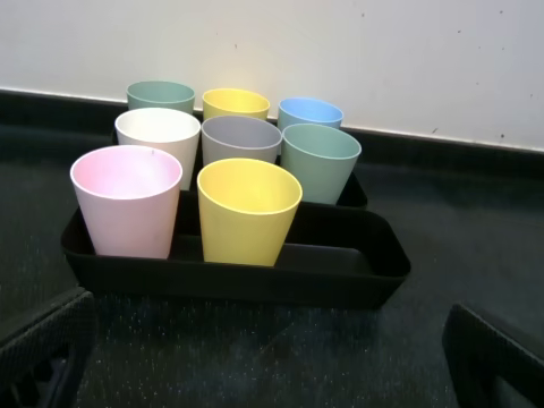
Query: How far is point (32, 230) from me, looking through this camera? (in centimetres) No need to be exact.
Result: 32 centimetres.
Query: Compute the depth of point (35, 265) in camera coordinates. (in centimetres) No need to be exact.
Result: 28 centimetres.
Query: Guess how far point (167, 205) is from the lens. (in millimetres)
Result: 255 millimetres.
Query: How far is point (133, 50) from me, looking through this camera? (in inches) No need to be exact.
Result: 19 inches.
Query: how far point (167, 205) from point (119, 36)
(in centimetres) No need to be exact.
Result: 33 centimetres.
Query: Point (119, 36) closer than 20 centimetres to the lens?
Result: No.
